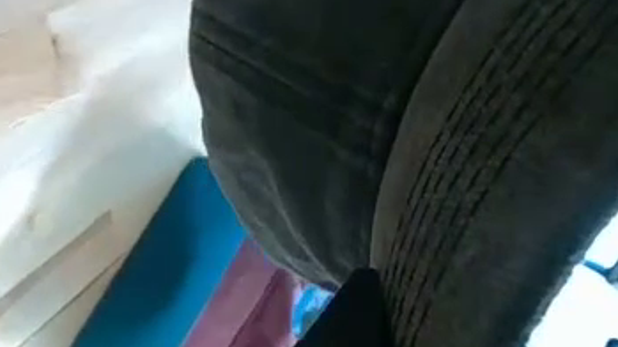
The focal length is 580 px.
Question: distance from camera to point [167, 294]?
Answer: about 37.5 cm

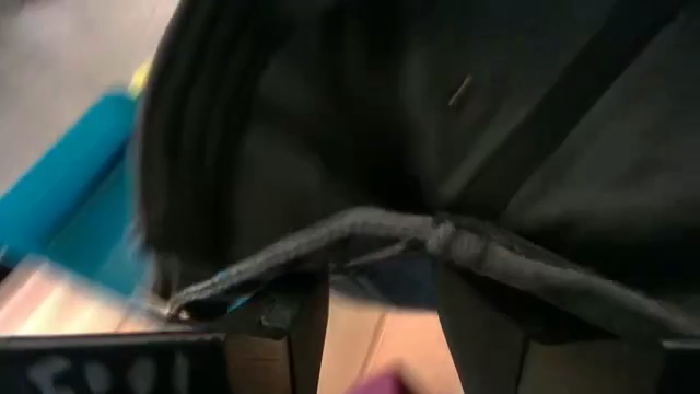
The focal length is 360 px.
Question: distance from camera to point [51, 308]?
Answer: about 32.7 cm

